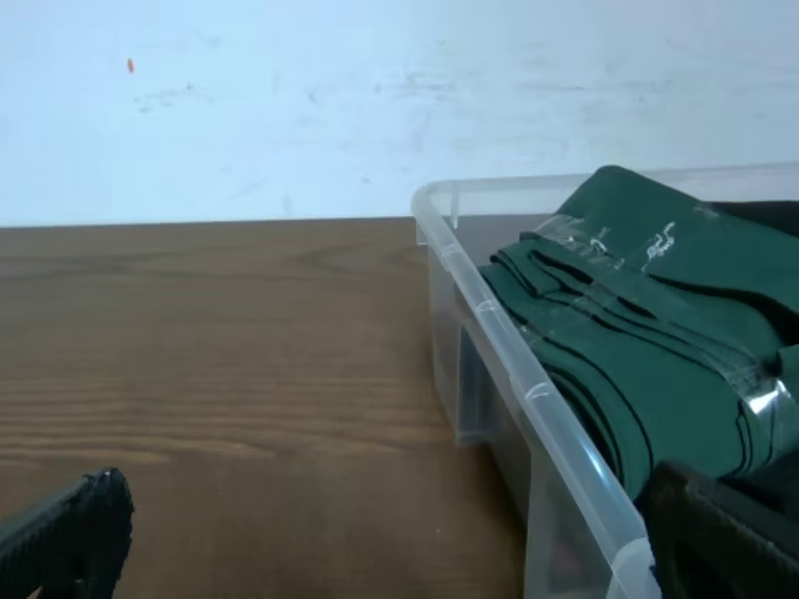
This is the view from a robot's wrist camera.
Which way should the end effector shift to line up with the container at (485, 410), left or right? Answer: Right.
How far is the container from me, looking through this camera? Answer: 308 mm.
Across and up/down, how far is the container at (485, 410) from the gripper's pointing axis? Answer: Right by 62 mm, then down by 119 mm.
